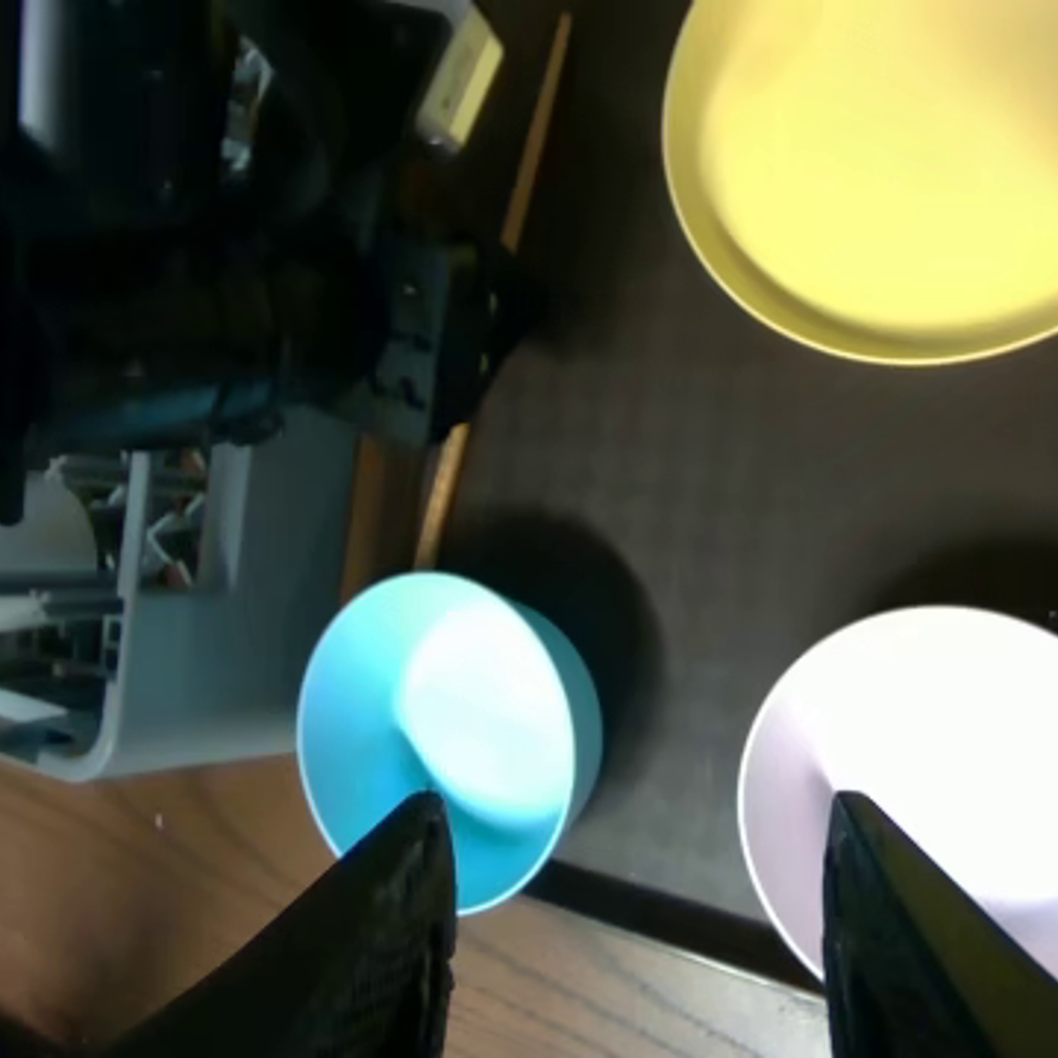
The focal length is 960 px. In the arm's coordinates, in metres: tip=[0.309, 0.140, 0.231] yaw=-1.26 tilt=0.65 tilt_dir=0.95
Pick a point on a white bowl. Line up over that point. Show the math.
White bowl: at (944, 709)
Where the gripper would land: (927, 692)
Error right in the picture ≈ 0.004 m
Error up in the picture ≈ -0.006 m
Picture right, in the arm's axes = (cos(yaw), sin(yaw)) = (cos(-1.26), sin(-1.26)) = (0.306, -0.952)
Picture up, in the arm's axes = (-sin(yaw), cos(yaw)) = (0.952, 0.306)
Move = error right * picture right + error up * picture up = 0.004 * (0.306, -0.952) + (-0.006) * (0.952, 0.306) = (-0.004, -0.006) m
Target = tip + move = (0.309, 0.140) + (-0.004, -0.006) = (0.305, 0.134) m
Length of the move = sqrt((-0.004)^2 + (-0.006)^2) = 0.007 m
Lined up before the move (within 0.02 m)? 0.007 < 0.02, so yes
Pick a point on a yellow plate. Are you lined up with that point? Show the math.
Yellow plate: at (950, 160)
Where the gripper would land: (927, 692)
Error right in the picture ≈ 0.010 m
Error up in the picture ≈ 0.174 m
Picture right, in the arm's axes = (cos(yaw), sin(yaw)) = (cos(-1.26), sin(-1.26)) = (0.306, -0.952)
Picture up, in the arm's axes = (-sin(yaw), cos(yaw)) = (0.952, 0.306)
Move = error right * picture right + error up * picture up = 0.010 * (0.306, -0.952) + 0.174 * (0.952, 0.306) = (0.169, 0.044) m
Target = tip + move = (0.309, 0.140) + (0.169, 0.044) = (0.478, 0.184) m
Length of the move = sqrt(0.169^2 + 0.044^2) = 0.175 m
Lined up (within 0.02 m)? 0.175 >= 0.02, so no
